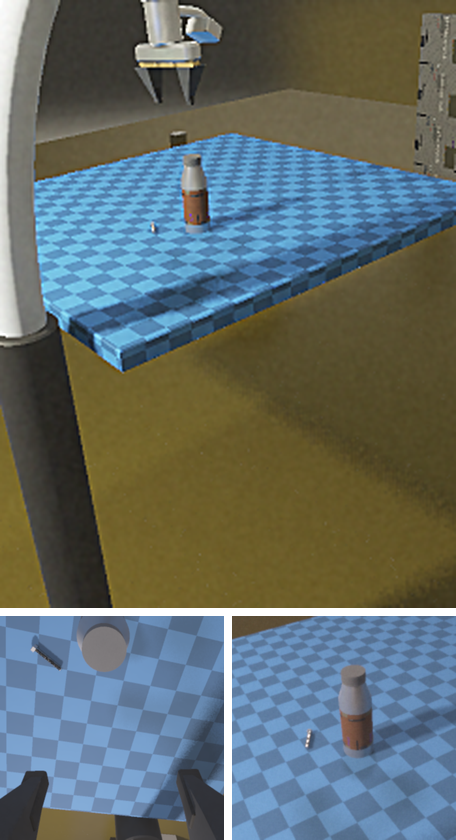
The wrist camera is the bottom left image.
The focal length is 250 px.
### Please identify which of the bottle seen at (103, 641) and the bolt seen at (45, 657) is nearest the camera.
The nearer one is the bottle.

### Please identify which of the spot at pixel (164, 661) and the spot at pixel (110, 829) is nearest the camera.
The nearer one is the spot at pixel (164, 661).

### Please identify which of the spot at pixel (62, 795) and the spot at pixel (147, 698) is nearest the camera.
The nearer one is the spot at pixel (147, 698).

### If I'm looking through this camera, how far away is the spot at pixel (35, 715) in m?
Estimated at 0.334 m.

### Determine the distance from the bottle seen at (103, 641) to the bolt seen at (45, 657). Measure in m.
Looks like 0.143 m.

